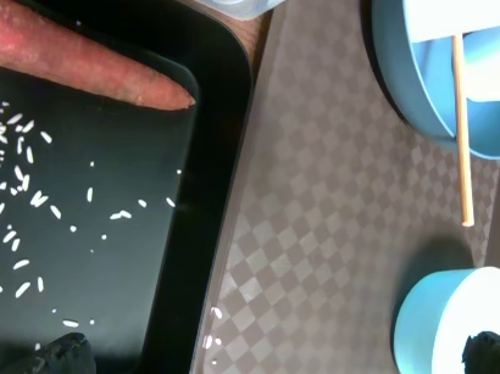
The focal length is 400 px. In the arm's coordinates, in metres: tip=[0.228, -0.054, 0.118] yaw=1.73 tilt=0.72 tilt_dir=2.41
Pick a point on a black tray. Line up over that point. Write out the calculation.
Black tray: at (129, 285)
Where the gripper would land: (135, 275)
Gap right in the image ~ -0.003 m
Gap up in the image ~ -0.006 m
Image right, in the arm's axes = (cos(yaw), sin(yaw)) = (cos(1.73), sin(1.73)) = (-0.159, 0.987)
Image up, in the arm's axes = (-sin(yaw), cos(yaw)) = (-0.987, -0.159)
Move = gap right * image right + gap up * image up = -0.003 * (-0.159, 0.987) + (-0.006) * (-0.987, -0.159) = (0.006, -0.002) m
Goal = tip + move = (0.228, -0.054) + (0.006, -0.002) = (0.234, -0.056) m
Distance to move = sqrt(0.006**2 + (-0.002)**2) = 0.006 m
Lined up before the move (within 0.02 m)? 0.006 < 0.02, so yes
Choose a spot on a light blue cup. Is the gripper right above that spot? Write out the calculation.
Light blue cup: at (460, 303)
Where the gripper would land: (135, 275)
Gap right in the image ~ 0.206 m
Gap up in the image ~ -0.033 m
Image right, in the arm's axes = (cos(yaw), sin(yaw)) = (cos(1.73), sin(1.73)) = (-0.159, 0.987)
Image up, in the arm's axes = (-sin(yaw), cos(yaw)) = (-0.987, -0.159)
Move = gap right * image right + gap up * image up = 0.206 * (-0.159, 0.987) + (-0.033) * (-0.987, -0.159) = (0.000, 0.209) m
Goal = tip + move = (0.228, -0.054) + (0.000, 0.209) = (0.228, 0.155) m
Distance to move = sqrt(0.000**2 + 0.209**2) = 0.209 m
Lined up (within 0.02 m)? 0.209 >= 0.02, so no
